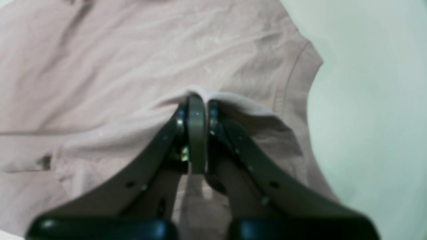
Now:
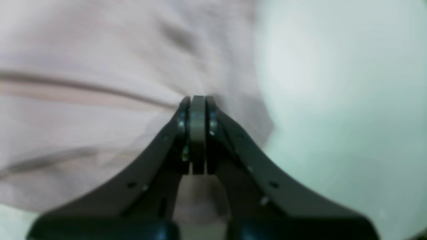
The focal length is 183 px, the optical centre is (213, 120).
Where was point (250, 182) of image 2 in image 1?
on the gripper
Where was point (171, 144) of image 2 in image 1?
on the gripper
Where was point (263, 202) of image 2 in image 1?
on the gripper
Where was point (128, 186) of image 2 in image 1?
on the gripper
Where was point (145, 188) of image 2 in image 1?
on the gripper
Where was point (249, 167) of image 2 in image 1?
on the gripper
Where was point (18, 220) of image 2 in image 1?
out of view
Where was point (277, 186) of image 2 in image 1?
on the gripper
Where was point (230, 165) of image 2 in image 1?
on the gripper
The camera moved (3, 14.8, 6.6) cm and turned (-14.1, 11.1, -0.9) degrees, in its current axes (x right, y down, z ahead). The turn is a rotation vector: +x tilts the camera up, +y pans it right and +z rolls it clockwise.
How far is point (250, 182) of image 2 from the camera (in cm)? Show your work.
In image 1: it moves with the camera, so can't triangulate
Depth ≈ 6.0 cm
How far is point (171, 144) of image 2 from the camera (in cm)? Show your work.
In image 1: it moves with the camera, so can't triangulate
Depth ≈ 7.9 cm
